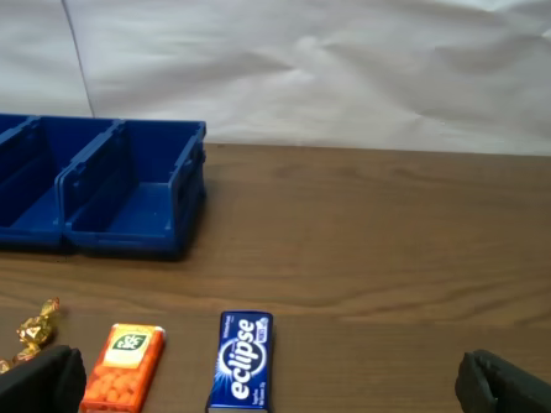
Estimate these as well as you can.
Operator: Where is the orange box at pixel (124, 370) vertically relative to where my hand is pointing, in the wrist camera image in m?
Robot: down: 0.135 m
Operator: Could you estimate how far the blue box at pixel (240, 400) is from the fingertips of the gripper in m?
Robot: 0.163 m
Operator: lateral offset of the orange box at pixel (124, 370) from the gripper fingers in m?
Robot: left: 0.101 m
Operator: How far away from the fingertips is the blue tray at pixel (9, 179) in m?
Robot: 0.421 m
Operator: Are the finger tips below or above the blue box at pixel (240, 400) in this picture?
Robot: above
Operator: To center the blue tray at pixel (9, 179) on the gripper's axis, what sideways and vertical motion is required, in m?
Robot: left: 0.278 m, then down: 0.079 m
